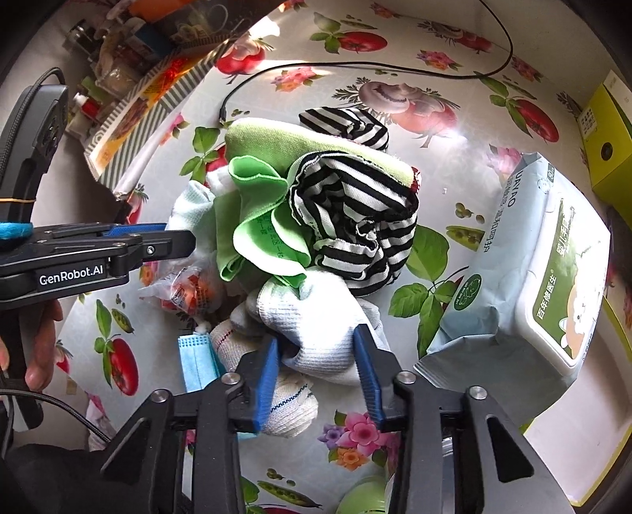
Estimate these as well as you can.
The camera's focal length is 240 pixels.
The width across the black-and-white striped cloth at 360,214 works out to 5.6 cm.
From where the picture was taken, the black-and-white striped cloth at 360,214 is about 11.7 cm away.
